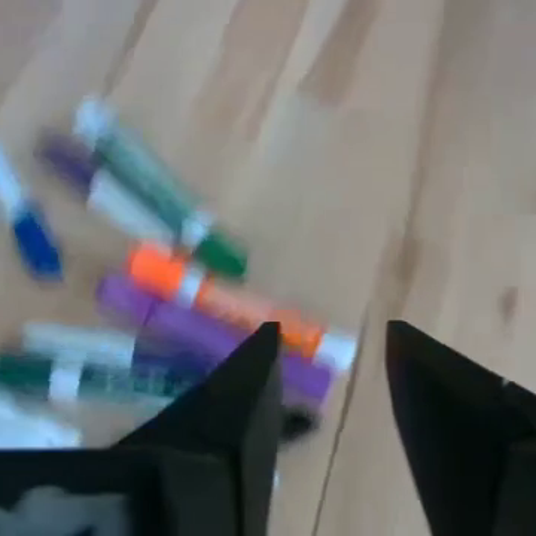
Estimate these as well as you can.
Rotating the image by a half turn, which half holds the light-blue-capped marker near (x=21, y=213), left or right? right
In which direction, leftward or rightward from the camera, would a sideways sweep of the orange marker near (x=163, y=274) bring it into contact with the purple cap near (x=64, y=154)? leftward
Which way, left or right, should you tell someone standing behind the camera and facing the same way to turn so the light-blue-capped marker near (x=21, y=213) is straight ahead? left
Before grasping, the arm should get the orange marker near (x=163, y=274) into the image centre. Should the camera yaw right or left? left
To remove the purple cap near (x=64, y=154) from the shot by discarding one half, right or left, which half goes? left
